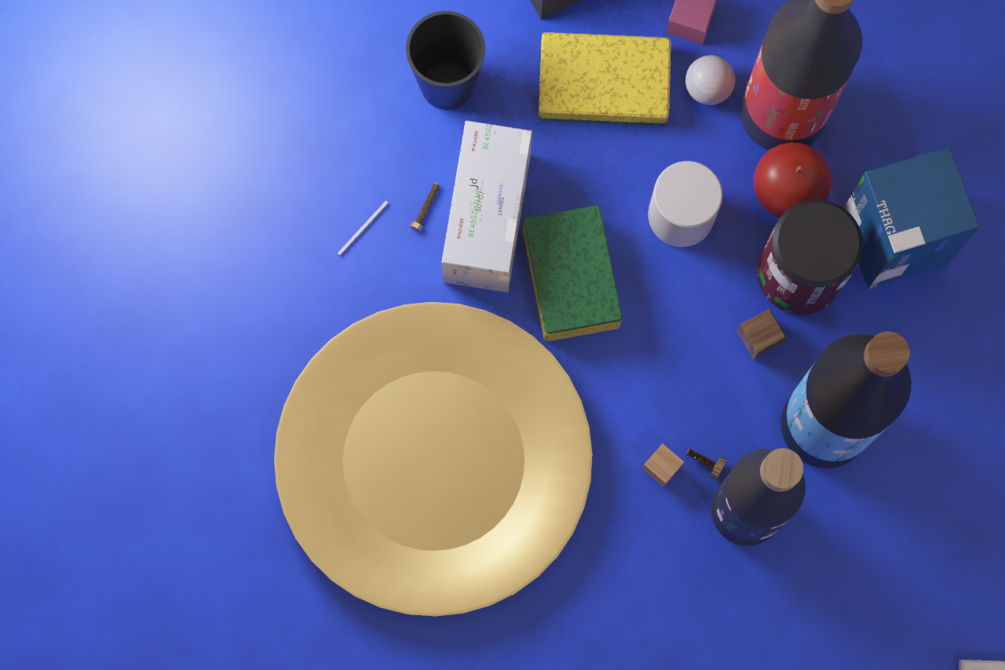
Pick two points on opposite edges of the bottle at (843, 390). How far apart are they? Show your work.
Real span ≈ 7.3 cm
Opposite edges: (815, 362), (883, 430)
Span in pixels = √((883 − 815)² + (430 − 362)²) = 96 px
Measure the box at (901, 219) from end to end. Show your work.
Real span ≈ 9.8 cm
Opposite edges: (861, 232), (969, 198)
Span in pixels = √((969 − 861)² + (232 − 198)²) = 113 px
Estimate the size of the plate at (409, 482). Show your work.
Real span ≈ 26.3 cm
Opposite edges: (322, 570), (544, 347)
Span in pixels = √((544 − 322)² + (570 − 347)²) = 315 px
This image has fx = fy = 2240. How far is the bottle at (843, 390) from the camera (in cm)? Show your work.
Depth = focal length × real span / span in pixels = 2240 × 7.3 / 96 = 170.3 cm
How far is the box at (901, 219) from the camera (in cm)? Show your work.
Depth = focal length × real span / span in pixels = 2240 × 9.8 / 113 = 194.3 cm
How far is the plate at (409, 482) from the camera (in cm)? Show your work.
Depth = focal length × real span / span in pixels = 2240 × 26.3 / 315 = 187.0 cm
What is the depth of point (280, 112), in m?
1.955
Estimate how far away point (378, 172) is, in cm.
194.5
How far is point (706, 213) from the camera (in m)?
1.869
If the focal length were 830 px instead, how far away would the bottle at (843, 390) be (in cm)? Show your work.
Depth = focal length × real span / span in pixels = 830 × 7.3 / 96 = 63.1 cm
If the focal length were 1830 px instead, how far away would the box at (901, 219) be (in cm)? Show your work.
Depth = focal length × real span / span in pixels = 1830 × 9.8 / 113 = 158.7 cm
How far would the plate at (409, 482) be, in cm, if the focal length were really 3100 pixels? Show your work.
Depth = focal length × real span / span in pixels = 3100 × 26.3 / 315 = 258.8 cm
